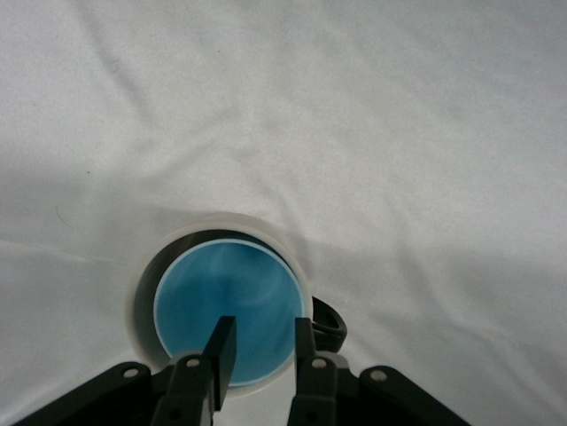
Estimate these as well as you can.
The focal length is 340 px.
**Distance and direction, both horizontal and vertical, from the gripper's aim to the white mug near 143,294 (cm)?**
Left: 6.2 centimetres and up: 2.3 centimetres

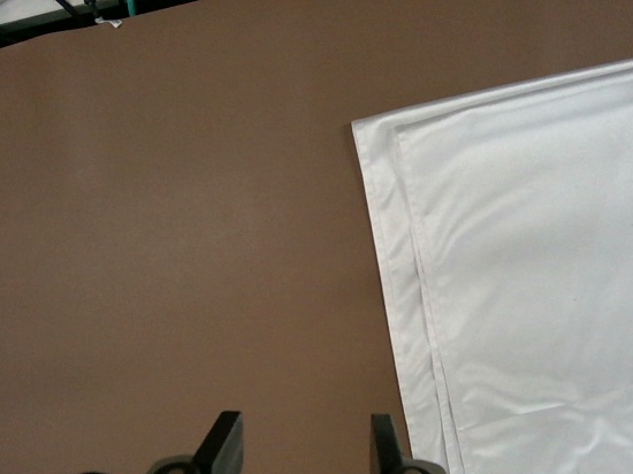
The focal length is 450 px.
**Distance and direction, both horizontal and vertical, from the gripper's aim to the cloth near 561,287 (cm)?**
Right: 26.6 centimetres and up: 2.6 centimetres

